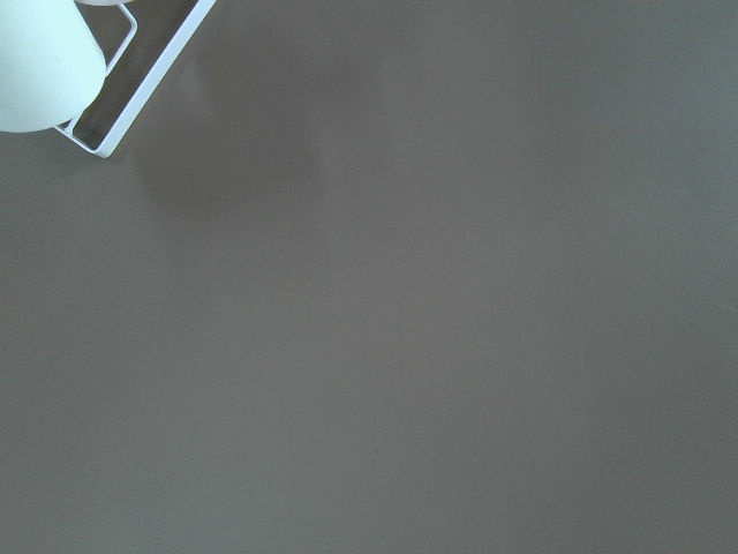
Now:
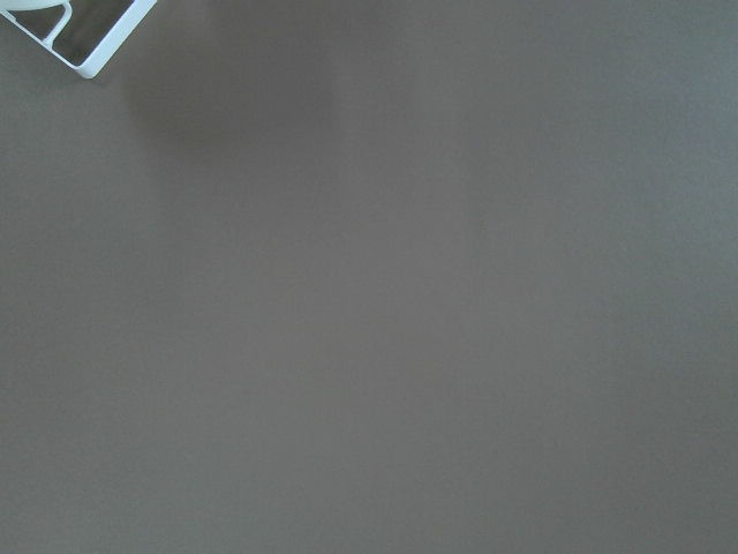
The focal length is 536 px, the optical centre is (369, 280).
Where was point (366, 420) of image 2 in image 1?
[359, 444]
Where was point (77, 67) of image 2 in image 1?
[94, 151]
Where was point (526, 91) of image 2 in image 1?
[491, 137]
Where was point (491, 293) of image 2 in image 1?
[467, 326]
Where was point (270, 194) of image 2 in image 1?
[264, 248]
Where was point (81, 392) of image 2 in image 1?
[117, 427]
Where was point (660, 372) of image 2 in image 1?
[631, 391]
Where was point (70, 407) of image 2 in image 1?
[109, 440]
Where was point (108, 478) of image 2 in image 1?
[144, 499]
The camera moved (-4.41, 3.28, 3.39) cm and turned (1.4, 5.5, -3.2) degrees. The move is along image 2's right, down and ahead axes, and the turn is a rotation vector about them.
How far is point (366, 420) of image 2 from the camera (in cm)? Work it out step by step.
Match in image 1: (359, 444)
Lens distortion: small
Without the rotation = (359, 444) rotated by (-1.4, -5.5, 3.2) degrees = (297, 457)
Disparity in x = 297 − 366 = -69 px
Pixels from centre = 297 − 369 = -72 px
Depth = (focal length × move right − pixels from centre × move ahead) / disparity = (536 × (-4.41) − (-72) × 3.39) / (-69) = (-2363.76 − (-244.08)) / (-69) = -2119.68 / (-69) = 30.7 cm
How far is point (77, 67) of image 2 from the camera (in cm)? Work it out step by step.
Match in image 1: (94, 151)
Lens distortion: small
Without the rotation = (94, 151) rotated by (-1.4, -5.5, 3.2) degrees = (35, 141)
Disparity in y = 141 − 67 = 74 px
Pixels from centre = 141 − 280 = -139 px
Depth = (focal length × move down − pixels from centre × move ahead) / disparity = (536 × 3.28 − (-139) × 3.39) / 74 = (1758.08 − (-471.21)) / 74 = 2229.29 / 74 = 30.1 cm
